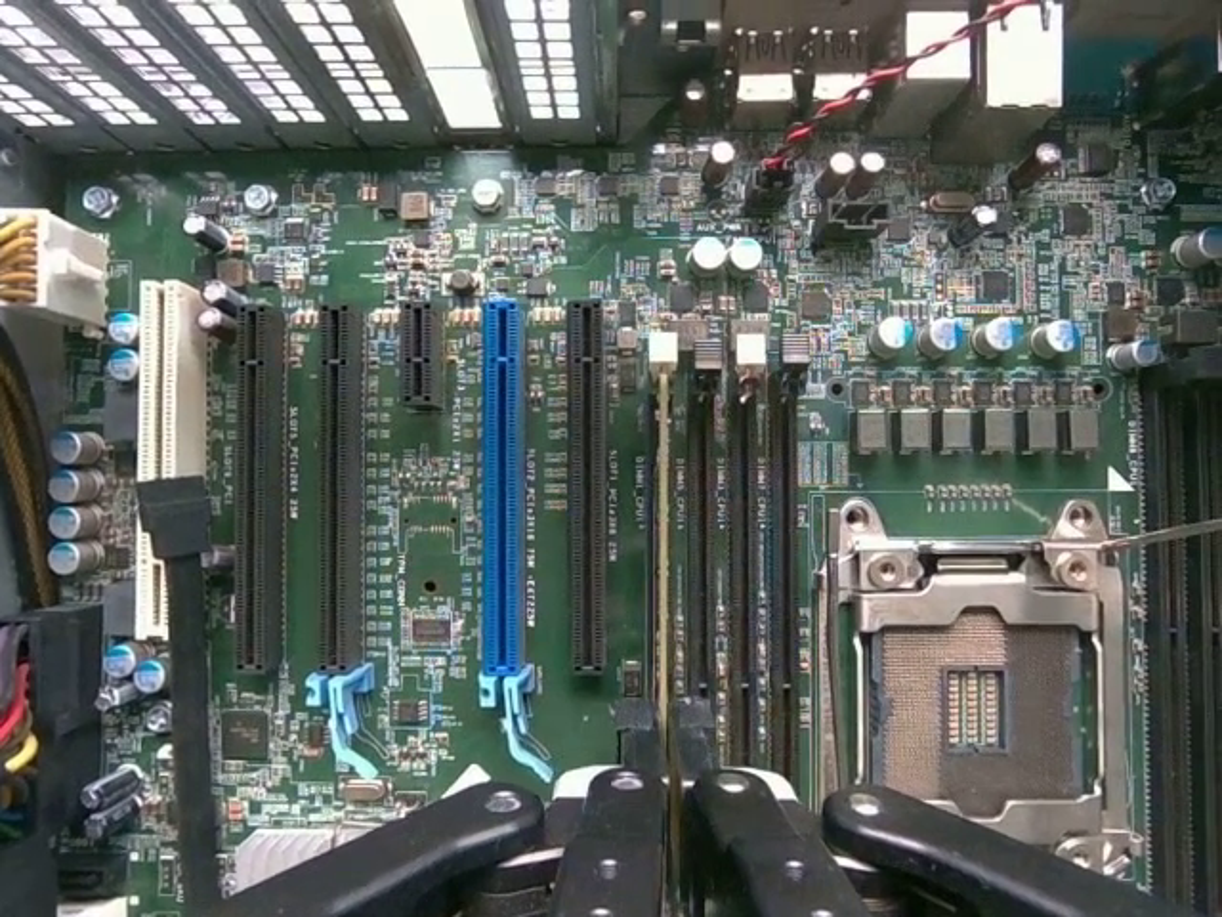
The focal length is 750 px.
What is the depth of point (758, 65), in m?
0.176
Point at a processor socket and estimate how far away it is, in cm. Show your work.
Location: (974, 709)
Endpoints: (836, 690), (1124, 679)
Size in pixels = √((1124 - 836)² + (690 - 679)²) = 288 px
Real size ≈ 7.2 cm
Depth = focal length · real size / size in pixels = 750 · 7.2 / 288 = 18.8 cm
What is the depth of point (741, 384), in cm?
17.8
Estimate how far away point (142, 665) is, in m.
0.182
